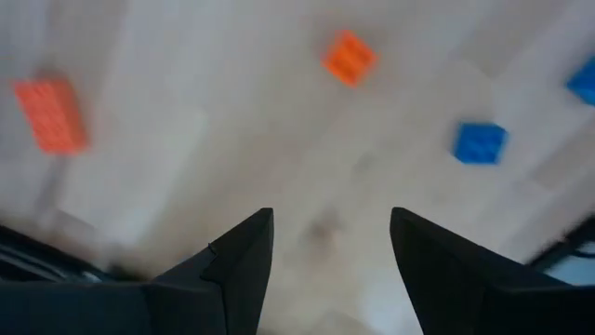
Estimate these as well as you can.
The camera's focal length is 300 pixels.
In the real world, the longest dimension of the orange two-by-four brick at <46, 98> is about 6.6 cm.
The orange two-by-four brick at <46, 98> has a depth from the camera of 25.0 cm.
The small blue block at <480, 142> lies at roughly 25.7 cm from the camera.
